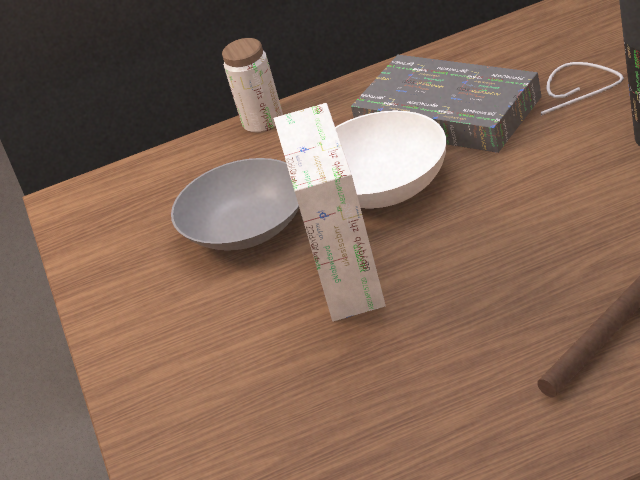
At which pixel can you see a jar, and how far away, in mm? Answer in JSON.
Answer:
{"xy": [252, 84], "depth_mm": 2077}

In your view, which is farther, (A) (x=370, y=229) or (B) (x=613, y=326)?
(A) (x=370, y=229)

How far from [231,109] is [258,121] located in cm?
36.7

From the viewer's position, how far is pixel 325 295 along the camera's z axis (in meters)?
1.738

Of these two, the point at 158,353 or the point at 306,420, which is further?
the point at 158,353

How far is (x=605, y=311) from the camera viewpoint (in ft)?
5.371

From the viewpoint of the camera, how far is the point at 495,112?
196.2cm

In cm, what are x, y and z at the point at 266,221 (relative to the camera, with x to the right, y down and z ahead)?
(-7.1, -2.5, 194.9)

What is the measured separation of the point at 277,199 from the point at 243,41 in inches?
10.31

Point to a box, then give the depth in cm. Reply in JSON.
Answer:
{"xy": [330, 211], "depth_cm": 166.9}

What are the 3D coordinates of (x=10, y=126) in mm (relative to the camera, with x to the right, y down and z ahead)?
(-500, -183, 2358)

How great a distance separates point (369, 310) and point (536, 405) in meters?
0.270

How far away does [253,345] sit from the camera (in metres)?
1.762

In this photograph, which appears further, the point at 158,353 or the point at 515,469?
the point at 158,353

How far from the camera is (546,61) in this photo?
6.928 feet

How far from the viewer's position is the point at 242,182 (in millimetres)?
2001

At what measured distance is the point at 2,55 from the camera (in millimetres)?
2289

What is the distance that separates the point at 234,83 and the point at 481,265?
1.659 ft

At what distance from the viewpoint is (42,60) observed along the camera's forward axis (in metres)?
2.315
